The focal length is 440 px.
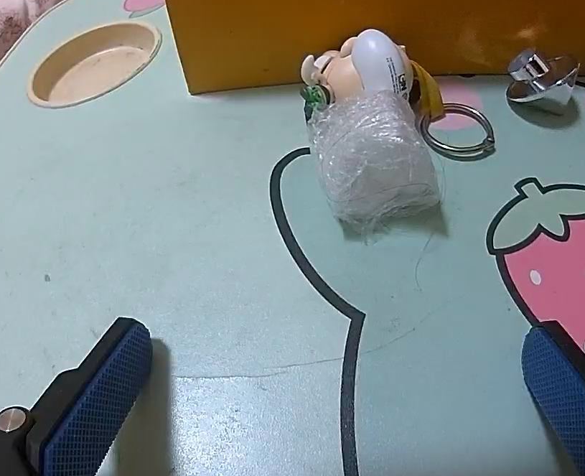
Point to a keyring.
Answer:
[396,77]

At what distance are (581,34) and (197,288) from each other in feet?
0.61

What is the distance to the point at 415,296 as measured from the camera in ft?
0.40

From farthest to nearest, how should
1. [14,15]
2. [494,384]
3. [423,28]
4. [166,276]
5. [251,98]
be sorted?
[14,15], [251,98], [423,28], [166,276], [494,384]

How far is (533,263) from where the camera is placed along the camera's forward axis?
123mm

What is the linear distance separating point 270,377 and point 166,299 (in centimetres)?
3.9

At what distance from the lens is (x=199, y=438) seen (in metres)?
0.10

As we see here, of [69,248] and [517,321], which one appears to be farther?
[69,248]

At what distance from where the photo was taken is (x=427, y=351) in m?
0.11

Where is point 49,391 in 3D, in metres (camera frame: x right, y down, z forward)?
(-0.052, 0.033, 0.080)

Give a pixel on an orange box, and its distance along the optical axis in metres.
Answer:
(410,20), 0.150 metres

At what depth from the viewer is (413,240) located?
0.13 meters

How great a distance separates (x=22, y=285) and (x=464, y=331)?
141 millimetres

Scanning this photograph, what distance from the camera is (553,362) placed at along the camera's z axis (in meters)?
0.09

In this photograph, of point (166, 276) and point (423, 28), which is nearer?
point (166, 276)

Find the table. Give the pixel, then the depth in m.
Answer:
(195, 221), 0.141 m

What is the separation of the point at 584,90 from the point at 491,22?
2.58 inches

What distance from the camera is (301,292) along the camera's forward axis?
125 mm

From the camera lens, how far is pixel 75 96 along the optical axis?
18.8 cm

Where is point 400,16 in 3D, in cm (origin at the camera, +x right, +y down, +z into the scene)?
(4.0, -8.3, 14.8)
